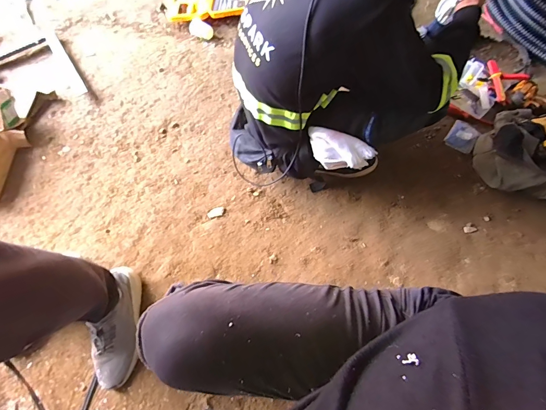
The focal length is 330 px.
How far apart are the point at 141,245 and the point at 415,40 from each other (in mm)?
890

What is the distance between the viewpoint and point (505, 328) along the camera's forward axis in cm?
14.2

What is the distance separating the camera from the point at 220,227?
3.364 feet

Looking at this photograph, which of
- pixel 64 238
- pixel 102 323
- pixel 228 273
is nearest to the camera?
pixel 102 323

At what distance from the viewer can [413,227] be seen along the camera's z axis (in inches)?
37.66

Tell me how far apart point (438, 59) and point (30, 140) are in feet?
4.490

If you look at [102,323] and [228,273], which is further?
[228,273]

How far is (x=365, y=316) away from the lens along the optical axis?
46.9 centimetres

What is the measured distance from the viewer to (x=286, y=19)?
64.0cm

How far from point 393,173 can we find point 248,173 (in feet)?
1.547

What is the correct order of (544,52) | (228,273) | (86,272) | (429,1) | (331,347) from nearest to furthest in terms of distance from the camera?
(331,347) → (86,272) → (228,273) → (544,52) → (429,1)

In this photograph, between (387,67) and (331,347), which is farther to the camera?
(387,67)

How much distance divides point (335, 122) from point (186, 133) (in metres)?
0.609

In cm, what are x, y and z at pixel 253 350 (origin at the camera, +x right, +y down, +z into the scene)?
(-2.0, 16.6, 37.9)

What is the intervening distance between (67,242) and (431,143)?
3.961 ft

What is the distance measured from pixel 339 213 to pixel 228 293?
2.147 feet

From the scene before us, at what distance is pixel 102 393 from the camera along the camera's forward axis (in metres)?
0.870

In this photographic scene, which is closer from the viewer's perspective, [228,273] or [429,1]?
[228,273]

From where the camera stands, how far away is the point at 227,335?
37.3cm

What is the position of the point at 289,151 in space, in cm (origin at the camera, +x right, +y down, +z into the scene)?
(4.6, -14.6, 87.7)

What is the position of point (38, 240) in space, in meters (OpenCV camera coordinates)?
(-0.713, 0.106, 1.054)

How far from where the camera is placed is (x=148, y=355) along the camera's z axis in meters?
0.387

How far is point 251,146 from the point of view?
96.3cm
